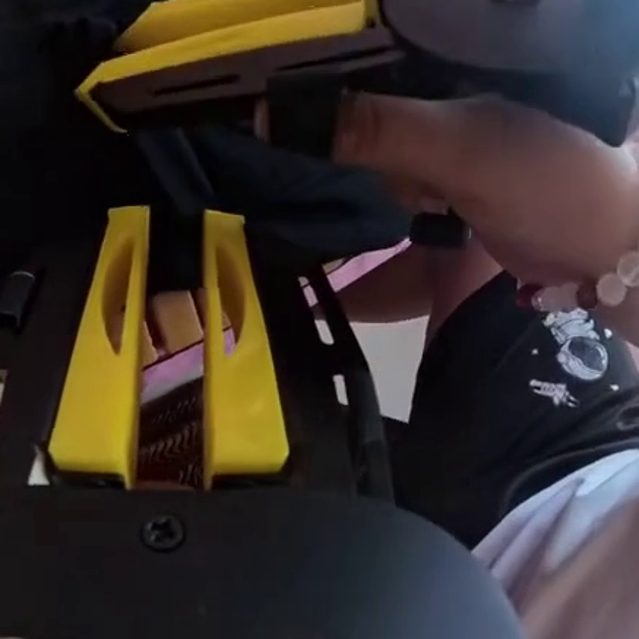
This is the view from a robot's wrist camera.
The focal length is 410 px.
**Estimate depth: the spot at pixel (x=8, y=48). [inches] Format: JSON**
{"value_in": 4.0}

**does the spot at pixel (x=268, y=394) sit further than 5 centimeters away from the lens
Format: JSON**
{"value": true}

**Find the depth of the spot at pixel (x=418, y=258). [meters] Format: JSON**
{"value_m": 0.470}

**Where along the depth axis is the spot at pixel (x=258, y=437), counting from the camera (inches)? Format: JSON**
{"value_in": 2.8}

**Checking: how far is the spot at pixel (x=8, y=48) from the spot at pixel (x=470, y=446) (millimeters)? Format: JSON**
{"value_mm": 359}

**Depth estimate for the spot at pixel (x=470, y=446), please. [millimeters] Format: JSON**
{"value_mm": 300}

